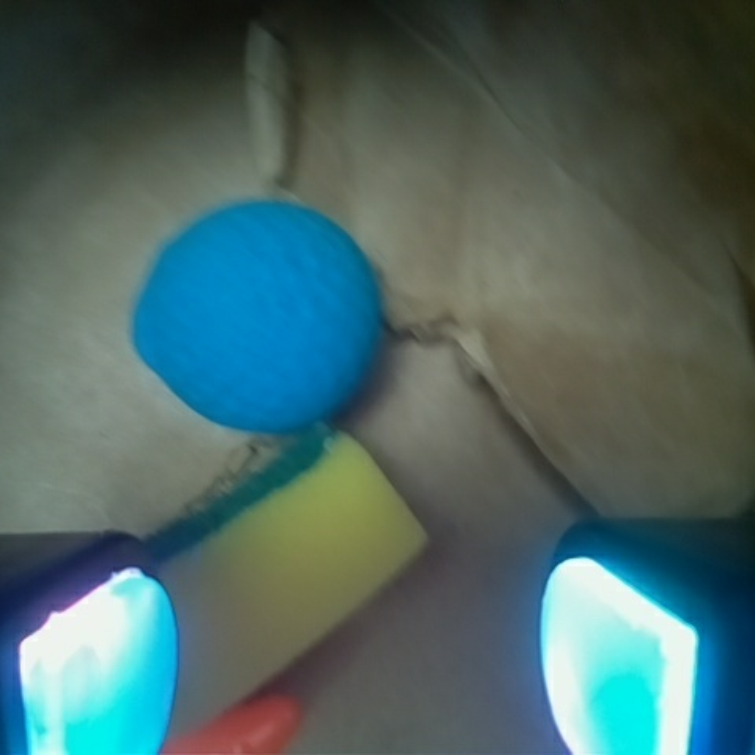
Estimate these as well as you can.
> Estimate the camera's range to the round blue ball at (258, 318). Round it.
8 cm
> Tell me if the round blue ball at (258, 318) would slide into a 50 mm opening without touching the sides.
yes
